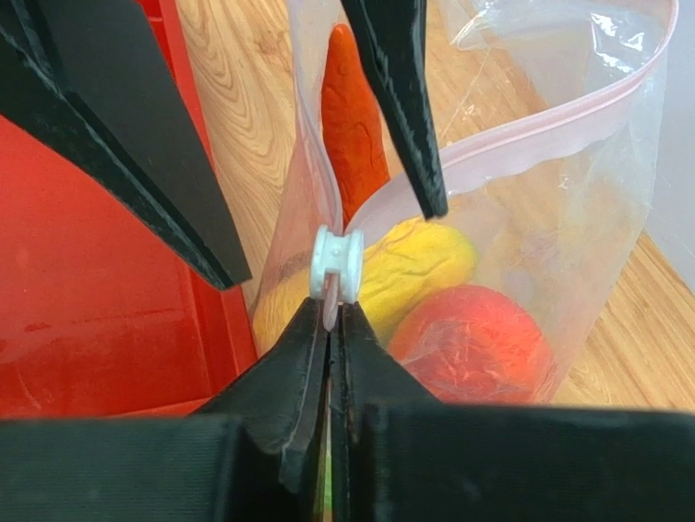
[request] Depth reading at the surface at (281, 392)?
[reply] 3.6 inches
[request] From the surface at (653, 302), how far is the surface at (488, 520)?
[reply] 22.0 inches
[request] Check whether the surface at (488, 520) lies at a greater depth than the surface at (269, 47). Write 1 for yes and 0 for no.
[reply] 0
[request] What's the camera depth reading for the surface at (653, 302)?
[reply] 20.8 inches
[request] Please give distance of the surface at (269, 47) from the surface at (671, 379).
[reply] 18.4 inches
